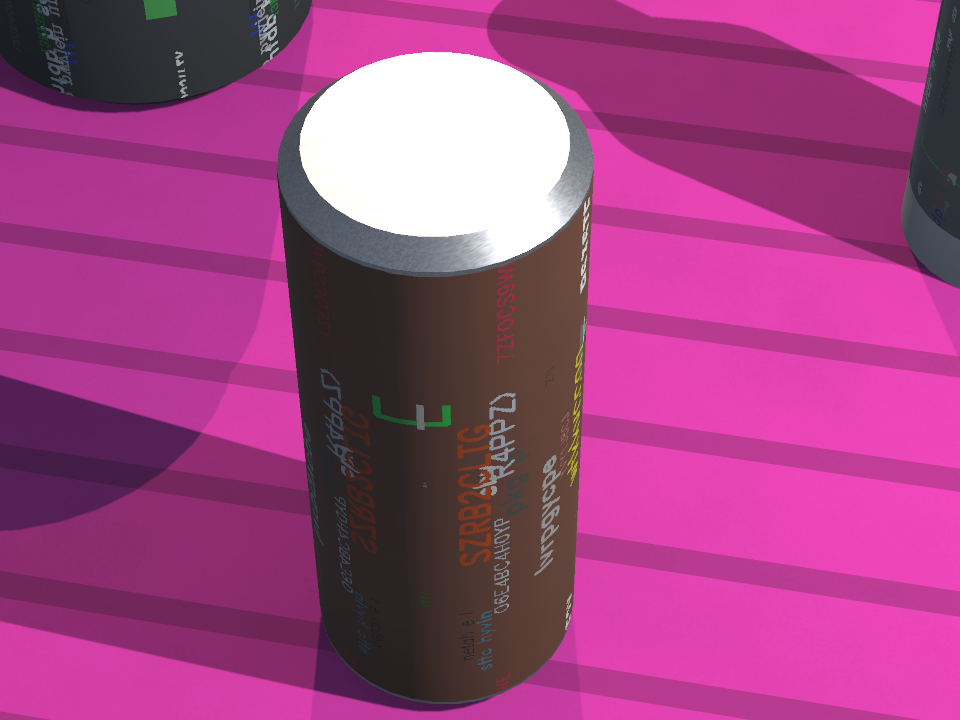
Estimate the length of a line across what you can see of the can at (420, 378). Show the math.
Physical size ≈ 5.1 cm
Edge pixels: (297, 378), (583, 378)
Size in pixels = 583 - 297 = 286 px
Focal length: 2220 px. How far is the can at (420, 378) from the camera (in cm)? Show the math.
Depth = focal length * physical size / size in pixels = 2220 * 5.1 / 286 = 39.6 cm
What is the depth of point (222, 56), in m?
0.563
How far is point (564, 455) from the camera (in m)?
0.409
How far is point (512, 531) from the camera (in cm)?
41.1
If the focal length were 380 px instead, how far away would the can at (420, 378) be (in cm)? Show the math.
Depth = focal length * physical size / size in pixels = 380 * 5.1 / 286 = 6.8 cm
